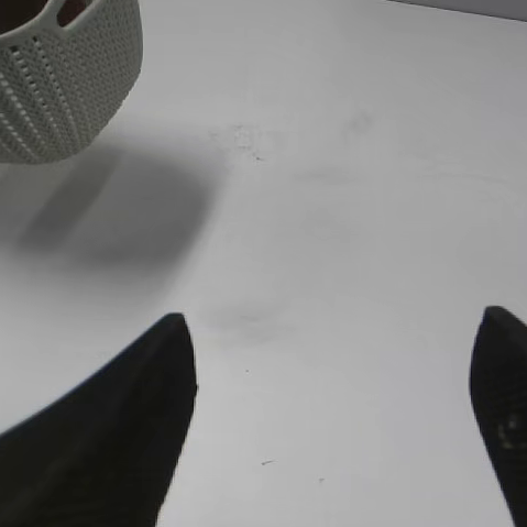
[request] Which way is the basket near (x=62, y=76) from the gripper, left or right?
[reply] Easy: left.
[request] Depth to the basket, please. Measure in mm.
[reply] The camera is 286 millimetres from the basket.
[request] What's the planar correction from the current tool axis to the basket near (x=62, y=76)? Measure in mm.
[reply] It's 140 millimetres to the left and 35 millimetres up in the gripper's frame.
